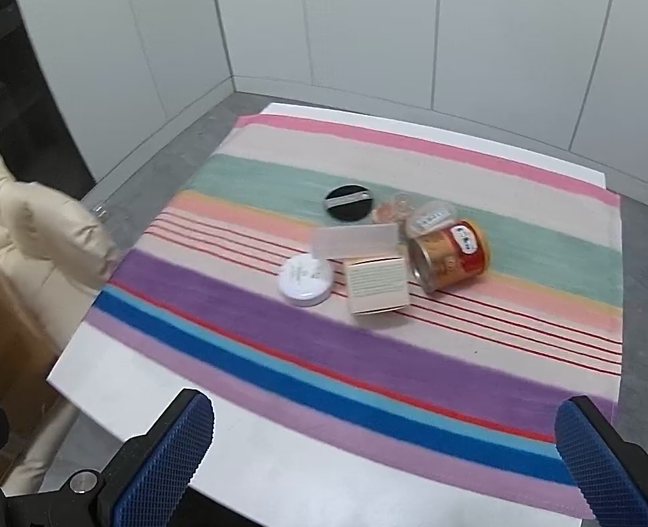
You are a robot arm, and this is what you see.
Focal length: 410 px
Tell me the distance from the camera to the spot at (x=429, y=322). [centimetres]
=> about 37.1 centimeters
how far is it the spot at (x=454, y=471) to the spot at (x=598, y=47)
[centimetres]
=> about 109.0 centimeters
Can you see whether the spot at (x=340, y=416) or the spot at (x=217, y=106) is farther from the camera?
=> the spot at (x=217, y=106)
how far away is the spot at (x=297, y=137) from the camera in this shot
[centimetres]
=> about 58.4 centimeters
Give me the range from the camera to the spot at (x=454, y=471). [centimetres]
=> about 28.2 centimeters
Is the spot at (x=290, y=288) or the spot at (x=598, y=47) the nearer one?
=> the spot at (x=290, y=288)
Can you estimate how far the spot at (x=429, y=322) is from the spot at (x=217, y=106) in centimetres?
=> about 154.4 centimeters
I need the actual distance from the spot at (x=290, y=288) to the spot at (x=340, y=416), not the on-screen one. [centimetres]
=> about 13.3 centimeters
